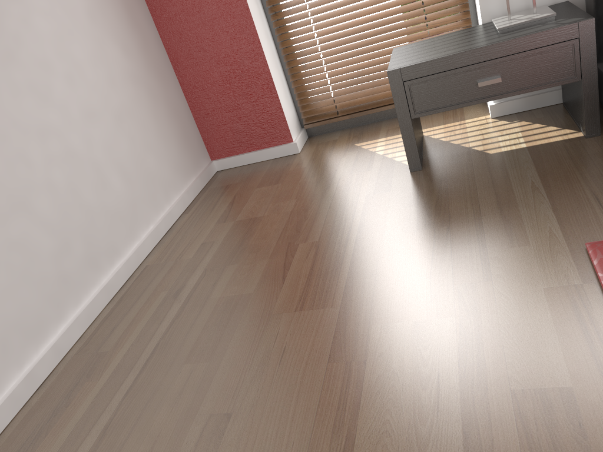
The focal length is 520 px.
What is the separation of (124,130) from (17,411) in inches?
46.9

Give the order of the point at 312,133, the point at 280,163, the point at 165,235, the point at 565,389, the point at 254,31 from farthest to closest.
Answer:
the point at 312,133, the point at 280,163, the point at 254,31, the point at 165,235, the point at 565,389

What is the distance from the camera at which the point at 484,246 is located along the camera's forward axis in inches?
60.3

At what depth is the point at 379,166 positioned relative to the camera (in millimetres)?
2296

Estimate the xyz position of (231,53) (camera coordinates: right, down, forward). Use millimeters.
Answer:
(-350, -861, 2601)

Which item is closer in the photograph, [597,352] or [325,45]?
[597,352]

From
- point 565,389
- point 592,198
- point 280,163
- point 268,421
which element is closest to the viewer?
point 565,389

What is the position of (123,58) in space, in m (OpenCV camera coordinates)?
(-0.79, -0.74, 2.32)

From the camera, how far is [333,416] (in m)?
1.15

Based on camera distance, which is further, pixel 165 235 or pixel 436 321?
pixel 165 235

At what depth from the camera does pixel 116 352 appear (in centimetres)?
164

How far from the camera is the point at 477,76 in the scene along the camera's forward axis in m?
1.90

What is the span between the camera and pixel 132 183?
223 cm

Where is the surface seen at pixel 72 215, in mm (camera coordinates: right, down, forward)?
(-823, -37, 1874)

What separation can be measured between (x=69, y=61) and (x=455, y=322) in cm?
169

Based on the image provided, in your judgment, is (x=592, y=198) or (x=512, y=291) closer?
(x=512, y=291)

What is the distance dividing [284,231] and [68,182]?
2.65 ft

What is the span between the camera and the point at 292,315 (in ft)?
5.02

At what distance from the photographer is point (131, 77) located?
2.35 metres

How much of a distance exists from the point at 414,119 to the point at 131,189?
1230mm

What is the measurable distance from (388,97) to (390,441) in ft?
6.61

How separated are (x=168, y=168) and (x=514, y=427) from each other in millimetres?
1956

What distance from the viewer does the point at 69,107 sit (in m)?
1.95
